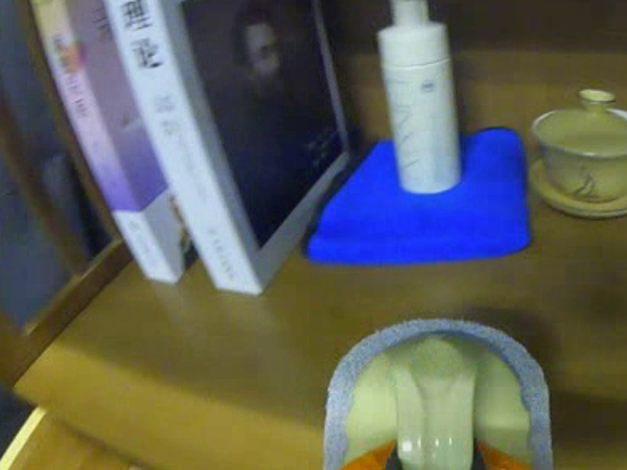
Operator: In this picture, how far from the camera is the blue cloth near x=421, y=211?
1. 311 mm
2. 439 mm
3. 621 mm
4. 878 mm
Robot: 1. 311 mm
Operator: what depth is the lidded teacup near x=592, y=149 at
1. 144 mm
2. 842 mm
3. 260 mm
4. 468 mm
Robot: 3. 260 mm
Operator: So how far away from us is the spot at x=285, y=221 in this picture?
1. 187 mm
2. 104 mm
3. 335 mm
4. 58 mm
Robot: 3. 335 mm
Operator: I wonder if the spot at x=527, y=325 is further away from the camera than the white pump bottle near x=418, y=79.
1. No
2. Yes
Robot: 1. No
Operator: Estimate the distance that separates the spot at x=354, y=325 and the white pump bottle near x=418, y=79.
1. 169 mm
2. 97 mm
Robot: 1. 169 mm
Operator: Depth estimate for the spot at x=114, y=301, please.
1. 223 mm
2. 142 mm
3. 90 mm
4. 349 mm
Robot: 4. 349 mm
